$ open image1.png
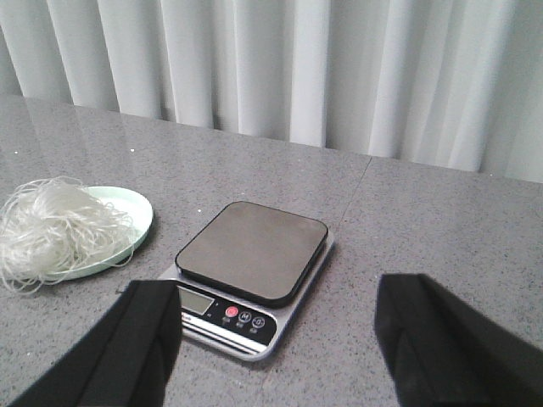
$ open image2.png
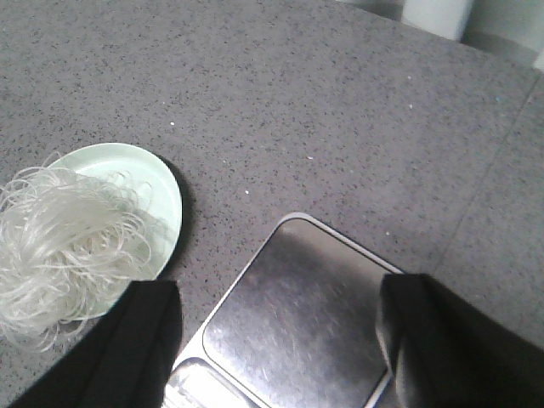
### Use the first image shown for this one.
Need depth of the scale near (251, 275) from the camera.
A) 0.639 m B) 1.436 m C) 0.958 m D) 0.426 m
D

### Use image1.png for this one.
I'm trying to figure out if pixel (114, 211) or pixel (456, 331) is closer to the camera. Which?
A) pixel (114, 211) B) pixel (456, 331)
B

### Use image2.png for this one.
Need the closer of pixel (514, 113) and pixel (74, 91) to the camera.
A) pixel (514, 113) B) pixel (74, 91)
A

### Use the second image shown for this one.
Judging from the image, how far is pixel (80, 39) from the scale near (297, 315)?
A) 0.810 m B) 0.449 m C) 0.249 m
B

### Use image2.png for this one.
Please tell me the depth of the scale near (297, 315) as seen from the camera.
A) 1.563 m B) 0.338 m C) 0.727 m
B

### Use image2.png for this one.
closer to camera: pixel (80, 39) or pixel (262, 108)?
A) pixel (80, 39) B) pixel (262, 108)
B

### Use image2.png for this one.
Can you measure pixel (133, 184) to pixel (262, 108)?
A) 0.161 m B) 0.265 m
A

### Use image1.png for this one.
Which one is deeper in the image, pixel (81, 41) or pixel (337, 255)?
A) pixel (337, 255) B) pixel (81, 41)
B

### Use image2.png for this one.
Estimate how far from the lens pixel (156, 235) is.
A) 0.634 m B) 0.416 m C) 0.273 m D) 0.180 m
B

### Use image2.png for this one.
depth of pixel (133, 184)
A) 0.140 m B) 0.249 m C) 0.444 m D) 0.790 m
C

